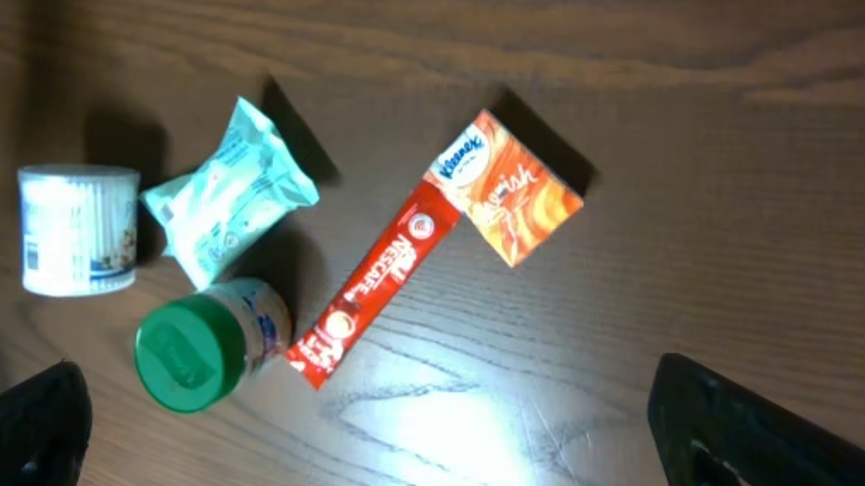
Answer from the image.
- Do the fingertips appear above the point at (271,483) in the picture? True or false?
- True.
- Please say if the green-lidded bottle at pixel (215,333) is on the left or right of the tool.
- It's left for the green-lidded bottle at pixel (215,333).
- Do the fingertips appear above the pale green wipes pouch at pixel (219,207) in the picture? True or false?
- False.
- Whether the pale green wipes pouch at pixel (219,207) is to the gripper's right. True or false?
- False
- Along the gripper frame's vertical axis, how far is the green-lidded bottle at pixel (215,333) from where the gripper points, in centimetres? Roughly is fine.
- The up/down offset of the green-lidded bottle at pixel (215,333) from the tool axis, in the gripper's frame, is 12 centimetres down.
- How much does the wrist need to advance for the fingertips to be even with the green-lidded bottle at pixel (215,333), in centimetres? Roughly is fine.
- 18 centimetres from the fingertips.
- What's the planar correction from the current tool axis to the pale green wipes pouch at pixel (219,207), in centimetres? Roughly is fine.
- In the gripper frame, pointing the fingers straight at the pale green wipes pouch at pixel (219,207) calls for a shift of 9 centimetres left and 8 centimetres down.
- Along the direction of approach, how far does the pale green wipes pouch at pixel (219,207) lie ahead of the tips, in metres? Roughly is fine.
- The pale green wipes pouch at pixel (219,207) is 0.26 metres ahead.
